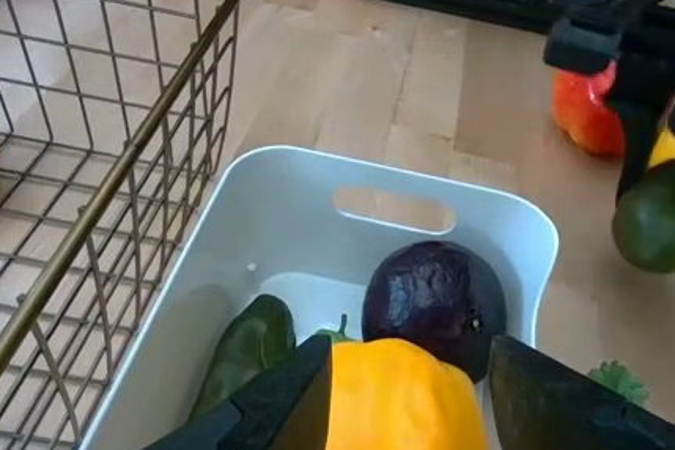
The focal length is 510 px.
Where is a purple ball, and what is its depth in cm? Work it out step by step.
Position in the image: (435, 296)
Endpoints: (371, 276), (506, 329)
Size in pixels = sqrt((506 - 371)^2 + (329 - 276)^2) = 145 px
True size: about 6.2 cm
Depth = focal length * true size / size in pixels = 510 * 6.2 / 145 = 21.8 cm
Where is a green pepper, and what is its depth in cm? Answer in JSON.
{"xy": [246, 351], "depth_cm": 21.1}
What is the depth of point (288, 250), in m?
0.259
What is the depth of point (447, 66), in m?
0.427
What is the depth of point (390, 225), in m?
0.240
